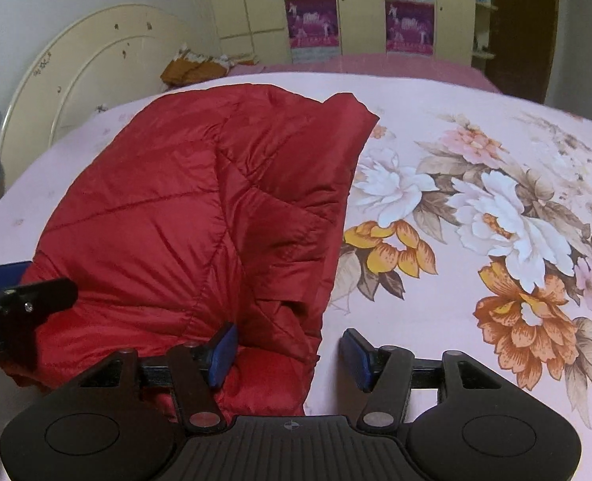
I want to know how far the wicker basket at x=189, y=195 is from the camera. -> not found
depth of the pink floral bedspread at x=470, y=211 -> about 8.5 inches
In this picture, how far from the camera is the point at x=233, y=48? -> about 83.6 inches
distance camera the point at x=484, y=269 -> about 6.9 inches
